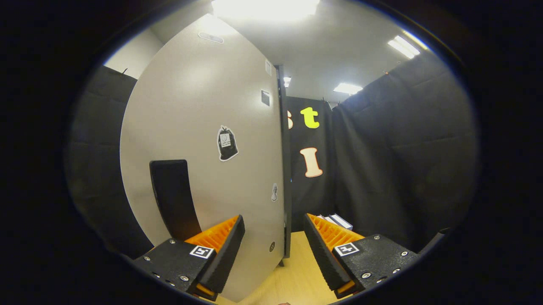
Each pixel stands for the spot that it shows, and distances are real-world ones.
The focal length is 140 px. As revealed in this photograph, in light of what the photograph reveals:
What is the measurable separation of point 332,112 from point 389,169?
87.9cm

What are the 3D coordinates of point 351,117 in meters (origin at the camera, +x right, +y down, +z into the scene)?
(0.669, -0.409, 1.046)

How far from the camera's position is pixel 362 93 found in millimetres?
887

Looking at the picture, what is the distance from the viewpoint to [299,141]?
1.200 m

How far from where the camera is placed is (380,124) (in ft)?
2.444

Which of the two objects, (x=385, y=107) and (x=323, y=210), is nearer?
(x=385, y=107)

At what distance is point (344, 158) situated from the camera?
1063mm

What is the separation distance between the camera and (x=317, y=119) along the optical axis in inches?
49.66

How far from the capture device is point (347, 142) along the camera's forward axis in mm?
1054

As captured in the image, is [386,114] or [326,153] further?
[326,153]

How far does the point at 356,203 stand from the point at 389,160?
42.8 cm

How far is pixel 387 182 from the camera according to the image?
26.27 inches

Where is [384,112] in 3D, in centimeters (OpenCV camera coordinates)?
(76.9, -36.8, 69.6)

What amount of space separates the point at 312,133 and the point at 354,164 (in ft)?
1.648

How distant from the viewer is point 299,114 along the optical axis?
125.2 centimetres

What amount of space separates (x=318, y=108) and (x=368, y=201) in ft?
3.594
